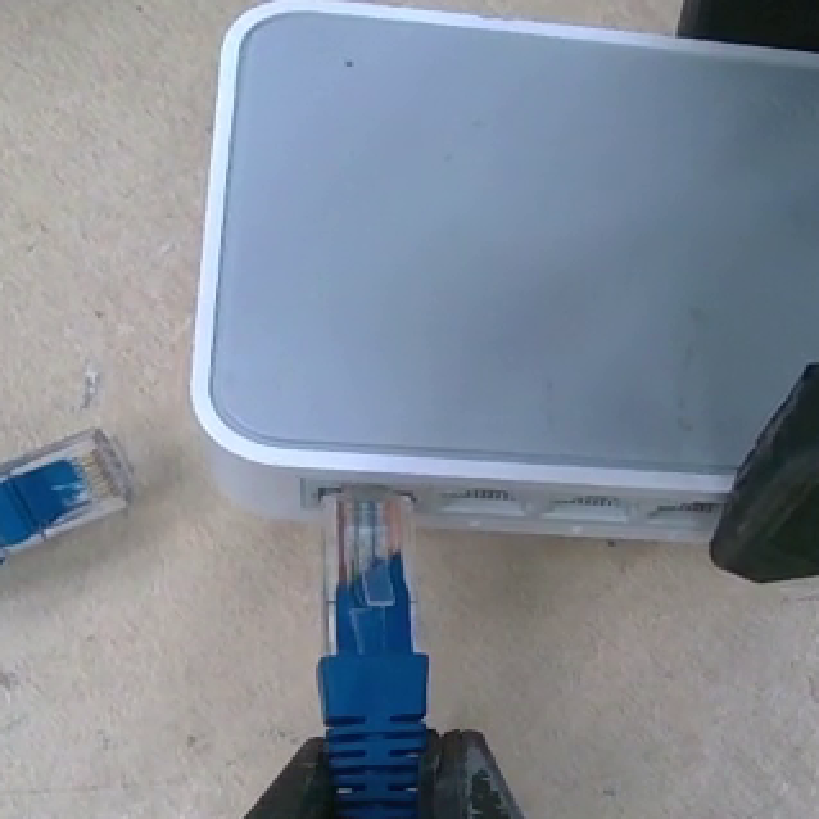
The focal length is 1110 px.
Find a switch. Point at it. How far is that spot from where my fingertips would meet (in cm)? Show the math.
Where the fingertips would meet: at (399, 751), depth ≈ 14.8 cm
Switch: at (537, 252), depth ≈ 14.5 cm
Forward = object depth − fingertip depth = 14.5 − 14.8 = -0.3 cm
Right of the fingertips ≈ 1.8 cm
Down from the fingertips ≈ -6.6 cm
Distance = √(forward² + right² + down²) = √((-0.3)² + 1.8² + (-6.6)²) = 6.8 cm
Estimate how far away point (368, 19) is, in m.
0.15
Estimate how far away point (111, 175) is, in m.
0.18
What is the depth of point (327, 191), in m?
0.14
